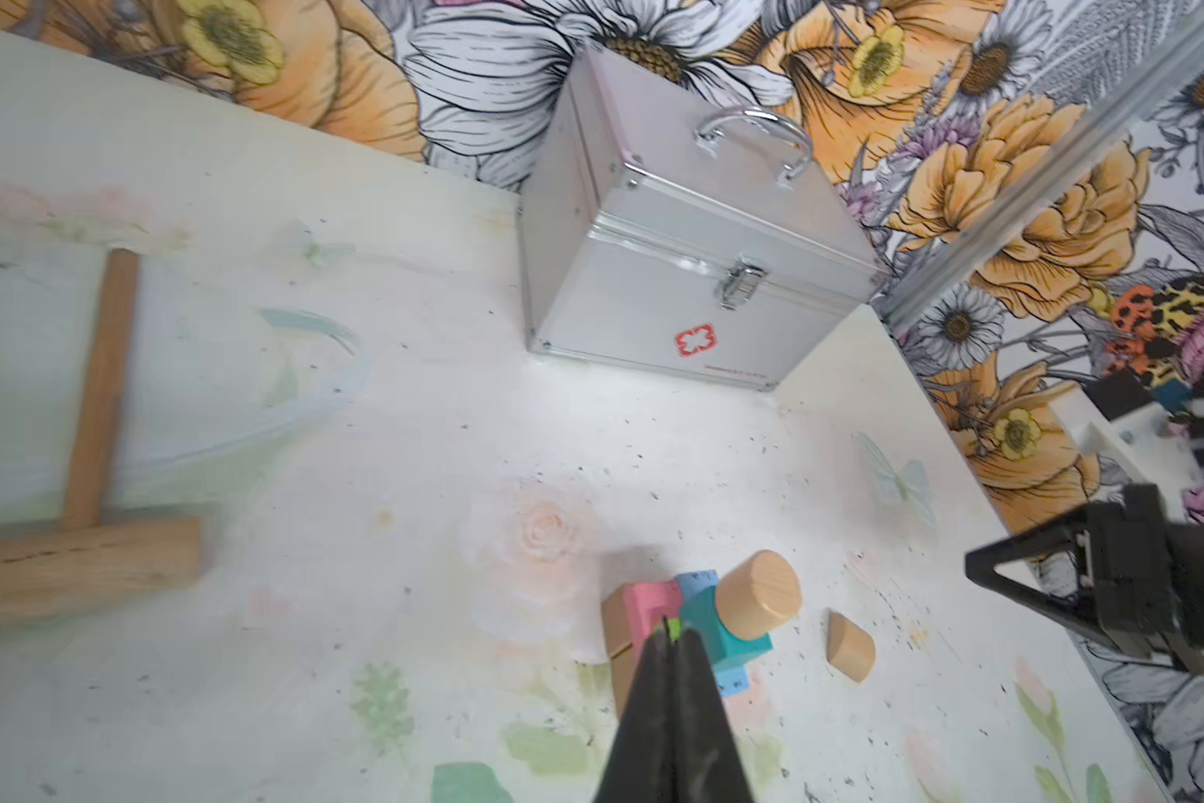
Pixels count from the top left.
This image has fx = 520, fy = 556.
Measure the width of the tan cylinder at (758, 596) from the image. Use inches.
roughly 1.5 in

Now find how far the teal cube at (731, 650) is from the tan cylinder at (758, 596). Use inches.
It's about 1.2 in.

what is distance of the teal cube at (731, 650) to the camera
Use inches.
9.3 in or so.

